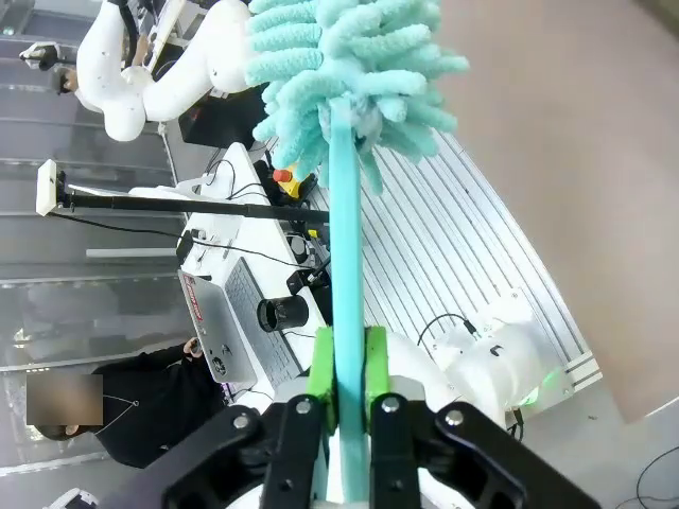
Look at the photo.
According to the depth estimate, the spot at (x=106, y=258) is 261.8 cm from the camera.
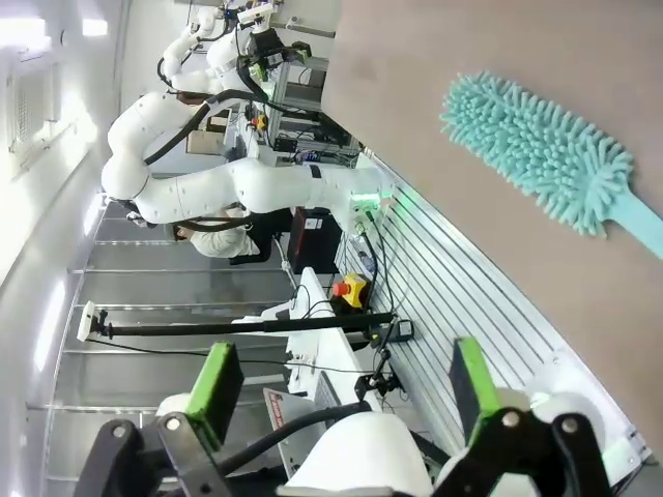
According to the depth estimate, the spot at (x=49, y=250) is 289.4 cm from the camera.
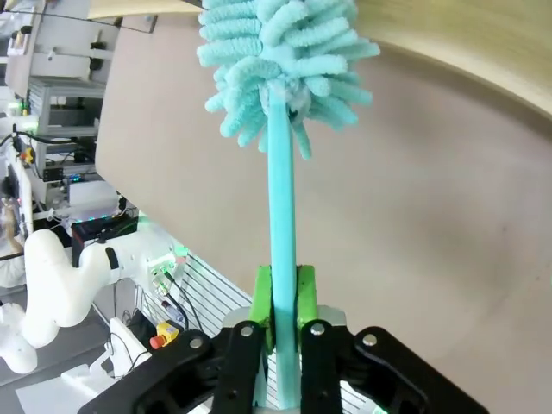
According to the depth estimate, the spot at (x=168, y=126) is 58.0 cm from the camera.
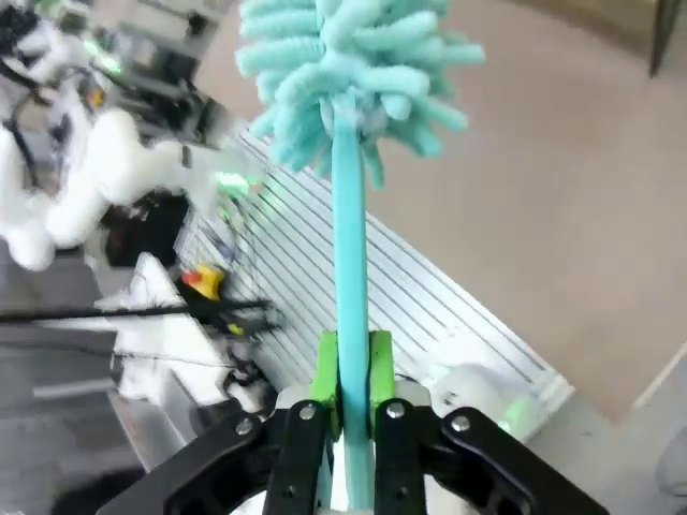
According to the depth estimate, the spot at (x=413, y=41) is 11.9 cm from the camera.
